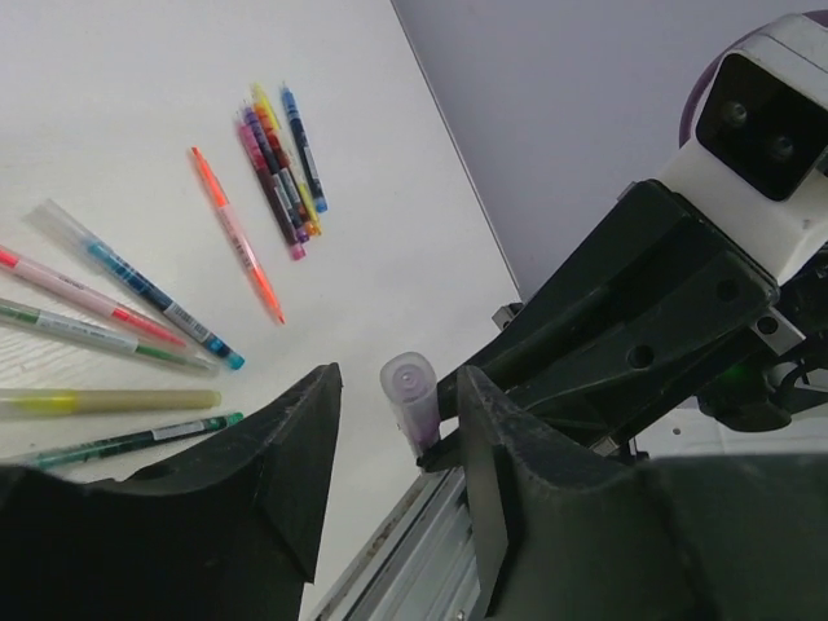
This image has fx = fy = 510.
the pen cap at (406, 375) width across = 0.5 inches.
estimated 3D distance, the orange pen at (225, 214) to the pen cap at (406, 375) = 10.6 inches.
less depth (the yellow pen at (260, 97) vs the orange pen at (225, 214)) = The orange pen.
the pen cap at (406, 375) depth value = 5.4 inches.
